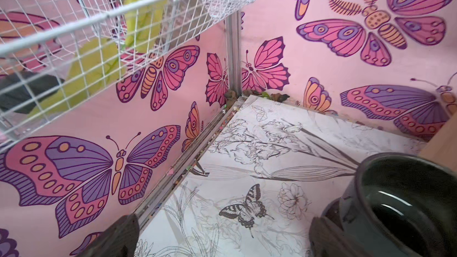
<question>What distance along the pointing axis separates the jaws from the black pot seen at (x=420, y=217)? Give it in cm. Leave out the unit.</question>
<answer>5.3</answer>
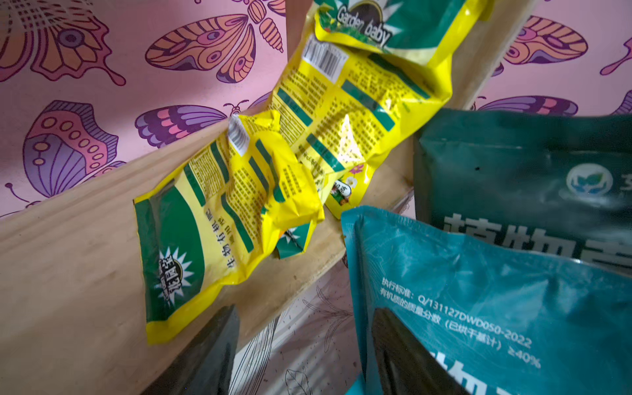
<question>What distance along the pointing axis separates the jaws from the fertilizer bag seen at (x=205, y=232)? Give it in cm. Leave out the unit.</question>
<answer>6.4</answer>
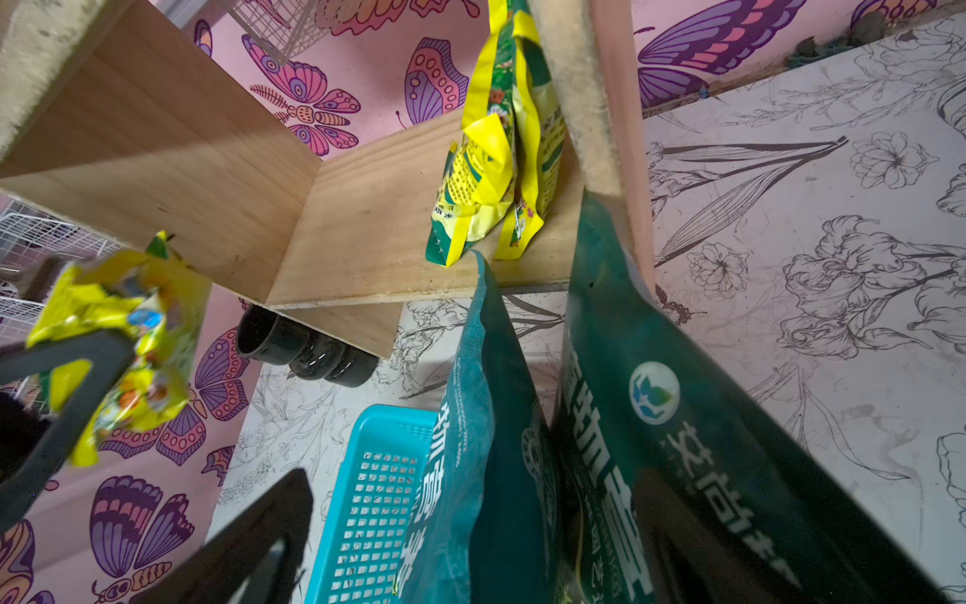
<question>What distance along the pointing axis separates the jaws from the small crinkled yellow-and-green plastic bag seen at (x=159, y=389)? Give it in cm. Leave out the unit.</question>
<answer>6.3</answer>
